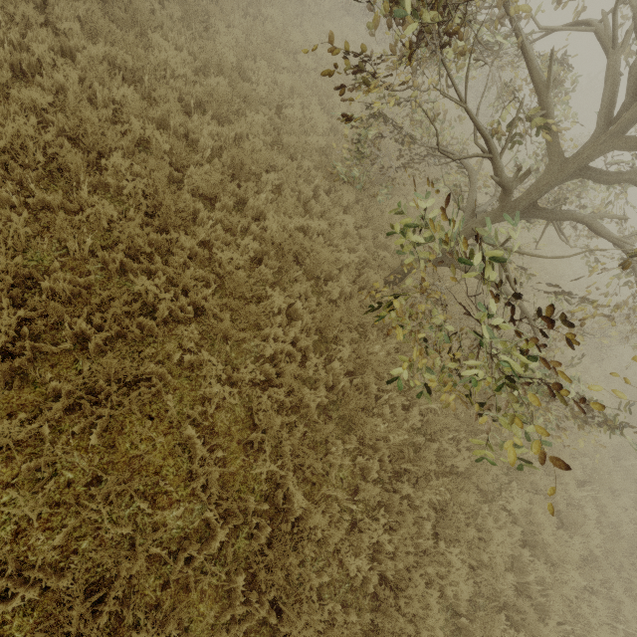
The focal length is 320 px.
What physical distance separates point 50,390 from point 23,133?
354cm

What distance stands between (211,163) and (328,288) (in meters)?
3.37

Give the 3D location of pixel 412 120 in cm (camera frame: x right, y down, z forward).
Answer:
(185, -389, 627)

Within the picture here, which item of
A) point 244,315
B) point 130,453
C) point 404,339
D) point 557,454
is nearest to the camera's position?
point 404,339

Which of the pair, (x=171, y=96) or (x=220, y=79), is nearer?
(x=171, y=96)

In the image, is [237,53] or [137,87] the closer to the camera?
[137,87]

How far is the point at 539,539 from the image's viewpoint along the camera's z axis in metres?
6.05

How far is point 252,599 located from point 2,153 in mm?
6318

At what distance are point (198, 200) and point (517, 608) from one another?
9173 millimetres

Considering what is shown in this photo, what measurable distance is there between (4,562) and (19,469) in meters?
0.83

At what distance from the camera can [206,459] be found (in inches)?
162

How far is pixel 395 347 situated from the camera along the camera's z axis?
6578mm

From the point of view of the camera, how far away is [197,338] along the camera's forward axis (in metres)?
4.85

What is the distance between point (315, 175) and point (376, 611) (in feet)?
27.1

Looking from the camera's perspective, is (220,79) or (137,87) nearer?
(137,87)

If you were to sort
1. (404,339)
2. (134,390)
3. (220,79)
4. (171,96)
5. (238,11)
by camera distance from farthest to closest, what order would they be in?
1. (238,11)
2. (220,79)
3. (171,96)
4. (134,390)
5. (404,339)

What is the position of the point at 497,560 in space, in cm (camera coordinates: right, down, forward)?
(285, 386, 507)

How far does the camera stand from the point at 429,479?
5336 millimetres

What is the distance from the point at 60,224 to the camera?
4.32 metres

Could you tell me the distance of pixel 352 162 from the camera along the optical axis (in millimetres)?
6754

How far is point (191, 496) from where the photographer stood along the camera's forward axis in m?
4.00

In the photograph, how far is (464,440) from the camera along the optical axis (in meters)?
5.89

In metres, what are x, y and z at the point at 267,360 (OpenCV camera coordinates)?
(-0.85, 0.70, 5.29)
